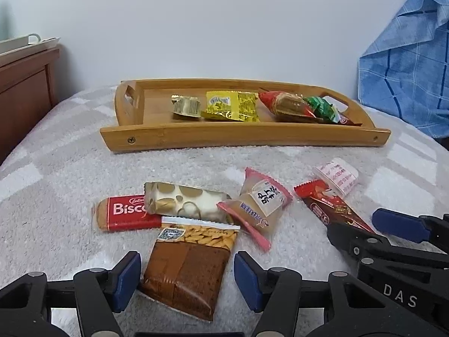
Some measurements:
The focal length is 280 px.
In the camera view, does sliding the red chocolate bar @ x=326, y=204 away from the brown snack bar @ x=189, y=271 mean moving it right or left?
Right.
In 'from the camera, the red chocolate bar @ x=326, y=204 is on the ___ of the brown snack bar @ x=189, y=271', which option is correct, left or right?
Right.
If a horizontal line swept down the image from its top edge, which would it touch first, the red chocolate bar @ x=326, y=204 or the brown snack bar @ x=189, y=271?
The red chocolate bar.
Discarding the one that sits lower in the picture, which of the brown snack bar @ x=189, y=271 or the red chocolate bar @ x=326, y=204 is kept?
The red chocolate bar.
